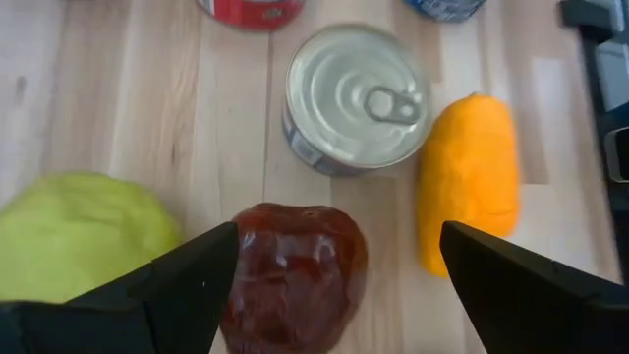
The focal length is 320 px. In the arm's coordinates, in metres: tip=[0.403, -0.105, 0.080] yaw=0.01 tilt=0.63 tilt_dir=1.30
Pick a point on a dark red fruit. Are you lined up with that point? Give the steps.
Dark red fruit: pixel (294, 270)
Where the gripper would land if lowered straight down: (305, 247)
Gap right in the image ~ -0.016 m
Gap up in the image ~ -0.011 m
Image right, in the arm's axes = (cos(yaw), sin(yaw)) = (cos(0.01), sin(0.01)) = (1.000, 0.010)
Image up, in the arm's axes = (-sin(yaw), cos(yaw)) = (-0.010, 1.000)
Move = gap right * image right + gap up * image up = -0.016 * (1.000, 0.010) + (-0.011) * (-0.010, 1.000) = (-0.016, -0.011) m
New position = tip + move = (0.403, -0.105) + (-0.016, -0.011) = (0.387, -0.116) m
Length of the move = sqrt((-0.016)**2 + (-0.011)**2) = 0.019 m
Lined up (within 0.02 m)? 0.019 < 0.02, so yes
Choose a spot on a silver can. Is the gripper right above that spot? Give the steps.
Silver can: pixel (359, 98)
Where the gripper would land if lowered straight down: (305, 247)
Gap right in the image ~ 0.022 m
Gap up in the image ~ 0.078 m
Image right, in the arm's axes = (cos(yaw), sin(yaw)) = (cos(0.01), sin(0.01)) = (1.000, 0.010)
Image up, in the arm's axes = (-sin(yaw), cos(yaw)) = (-0.010, 1.000)
Move = gap right * image right + gap up * image up = 0.022 * (1.000, 0.010) + 0.078 * (-0.010, 1.000) = (0.021, 0.078) m
New position = tip + move = (0.403, -0.105) + (0.021, 0.078) = (0.424, -0.027) m
Length of the move = sqrt(0.021**2 + 0.078**2) = 0.081 m
Lined up (within 0.02 m)? 0.081 >= 0.02, so no
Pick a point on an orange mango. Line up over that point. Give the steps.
Orange mango: pixel (470, 177)
Where the gripper would land if lowered straight down: (305, 247)
Gap right in the image ~ 0.087 m
Gap up in the image ~ 0.038 m
Image right, in the arm's axes = (cos(yaw), sin(yaw)) = (cos(0.01), sin(0.01)) = (1.000, 0.010)
Image up, in the arm's axes = (-sin(yaw), cos(yaw)) = (-0.010, 1.000)
Move = gap right * image right + gap up * image up = 0.087 * (1.000, 0.010) + 0.038 * (-0.010, 1.000) = (0.087, 0.039) m
New position = tip + move = (0.403, -0.105) + (0.087, 0.039) = (0.490, -0.066) m
Length of the move = sqrt(0.087**2 + 0.039**2) = 0.095 m
Lined up before moving (within 0.02 m)? 0.095 >= 0.02, so no
